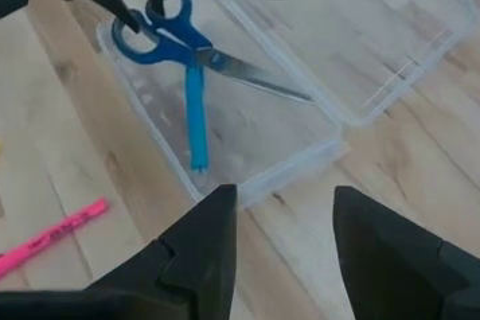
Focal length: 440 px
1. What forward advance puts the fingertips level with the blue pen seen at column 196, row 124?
244 mm more.
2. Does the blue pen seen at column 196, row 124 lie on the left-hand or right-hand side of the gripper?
Pretty sure it's left.
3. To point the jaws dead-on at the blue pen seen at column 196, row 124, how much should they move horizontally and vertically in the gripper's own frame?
The gripper should go 51 mm to the left and 68 mm down.
